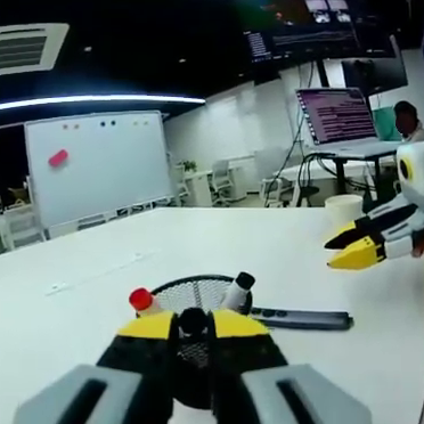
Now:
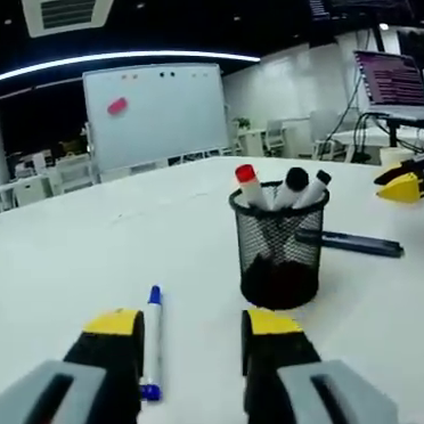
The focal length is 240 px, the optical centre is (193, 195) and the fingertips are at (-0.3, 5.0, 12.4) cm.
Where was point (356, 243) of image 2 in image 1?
[297, 320]
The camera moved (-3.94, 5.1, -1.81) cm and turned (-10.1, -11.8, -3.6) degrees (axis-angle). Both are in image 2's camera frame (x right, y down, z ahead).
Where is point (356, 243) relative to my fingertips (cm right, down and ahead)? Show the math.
Match in image 1: (297, 320)
Lens distortion: too large to triangulate
Estimated depth ≈ 23.6 cm
Right of the camera ≈ 19.6 cm
Down from the camera ≈ 5.8 cm
Offset = (right, down, depth) - fingertips = (19.6, 5.8, 23.6) - (-0.3, 5.0, 12.4) = (19.9, 0.8, 11.2) cm
Would the fingertips close on that exact spot? no
